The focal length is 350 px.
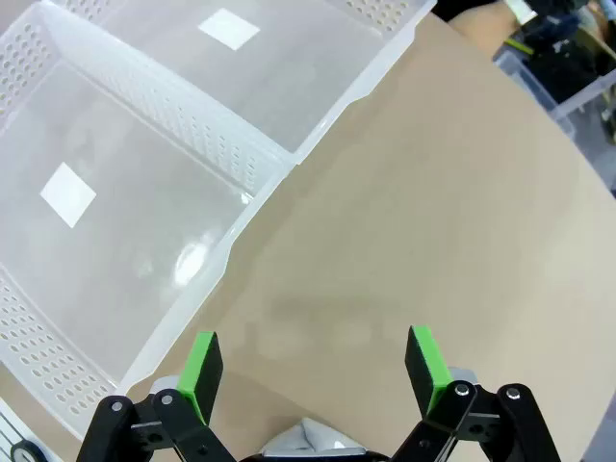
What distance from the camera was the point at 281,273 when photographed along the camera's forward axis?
0.862 feet

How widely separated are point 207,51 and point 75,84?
0.13 metres

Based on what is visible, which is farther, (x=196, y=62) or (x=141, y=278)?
(x=196, y=62)

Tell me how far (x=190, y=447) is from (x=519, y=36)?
7.547ft

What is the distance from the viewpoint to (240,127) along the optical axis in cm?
19.9

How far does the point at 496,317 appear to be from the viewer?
11.23 inches

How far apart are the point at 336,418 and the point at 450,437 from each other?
0.20 m

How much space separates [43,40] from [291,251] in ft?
1.01

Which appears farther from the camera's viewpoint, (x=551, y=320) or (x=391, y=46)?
(x=551, y=320)

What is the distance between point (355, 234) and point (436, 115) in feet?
0.47

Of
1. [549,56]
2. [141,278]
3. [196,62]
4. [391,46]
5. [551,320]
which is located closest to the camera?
[391,46]

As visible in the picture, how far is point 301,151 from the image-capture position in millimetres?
202

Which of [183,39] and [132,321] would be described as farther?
[183,39]

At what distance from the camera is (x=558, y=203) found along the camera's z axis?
1.040ft

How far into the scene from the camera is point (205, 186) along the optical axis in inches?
10.25

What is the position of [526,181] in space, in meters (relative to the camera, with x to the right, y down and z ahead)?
(0.226, -0.058, 0.312)

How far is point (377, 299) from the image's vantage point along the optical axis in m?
0.27

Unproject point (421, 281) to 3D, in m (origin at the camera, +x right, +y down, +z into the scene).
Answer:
(0.093, 0.036, 0.279)

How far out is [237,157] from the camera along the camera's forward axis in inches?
8.83

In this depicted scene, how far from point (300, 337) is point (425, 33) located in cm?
33.2

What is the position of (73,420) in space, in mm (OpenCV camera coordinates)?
(-144, 112, 159)

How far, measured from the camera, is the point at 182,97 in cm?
20.2

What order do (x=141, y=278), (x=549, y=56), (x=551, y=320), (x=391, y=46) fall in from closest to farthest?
(x=391, y=46)
(x=141, y=278)
(x=551, y=320)
(x=549, y=56)
